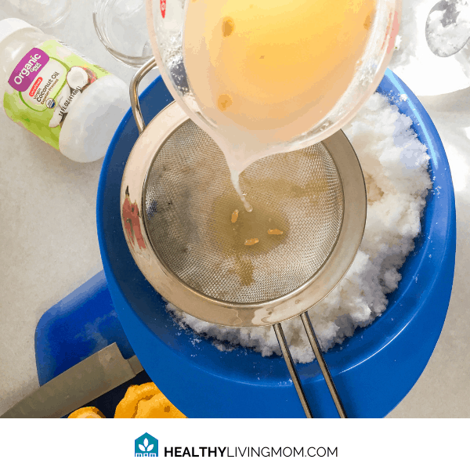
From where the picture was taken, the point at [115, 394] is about 551 millimeters away.
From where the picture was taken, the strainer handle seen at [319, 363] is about 422 millimeters away.
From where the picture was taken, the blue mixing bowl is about 462 millimeters away.
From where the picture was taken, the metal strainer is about 470 millimeters away.
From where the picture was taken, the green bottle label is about 489 millimeters away.
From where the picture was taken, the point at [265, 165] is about 468 millimeters away.
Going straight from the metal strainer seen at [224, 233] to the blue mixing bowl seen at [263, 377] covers 113 millimeters.
